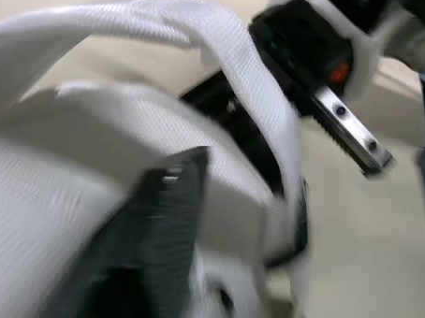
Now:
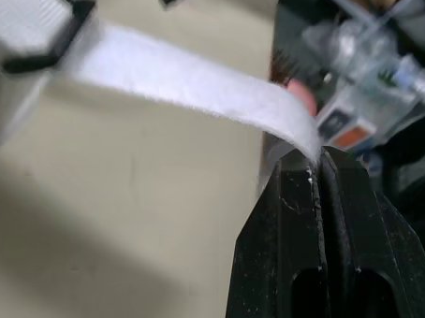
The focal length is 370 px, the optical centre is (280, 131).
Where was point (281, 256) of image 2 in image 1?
on the gripper
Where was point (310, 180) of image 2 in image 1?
on the gripper
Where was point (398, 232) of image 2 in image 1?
on the gripper
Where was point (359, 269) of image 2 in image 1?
on the gripper
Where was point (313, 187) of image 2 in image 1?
on the gripper
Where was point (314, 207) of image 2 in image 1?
on the gripper
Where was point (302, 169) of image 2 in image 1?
on the gripper
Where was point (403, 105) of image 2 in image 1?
out of view
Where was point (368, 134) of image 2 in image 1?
out of view
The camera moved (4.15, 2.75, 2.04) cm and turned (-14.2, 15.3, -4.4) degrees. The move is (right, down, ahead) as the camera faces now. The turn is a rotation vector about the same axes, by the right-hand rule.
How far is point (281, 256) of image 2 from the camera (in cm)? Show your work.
Match in image 1: it moves with the camera, so can't triangulate
Estimated depth ≈ 6.0 cm
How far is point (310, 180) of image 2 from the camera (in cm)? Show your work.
Match in image 1: it moves with the camera, so can't triangulate
Estimated depth ≈ 7.5 cm
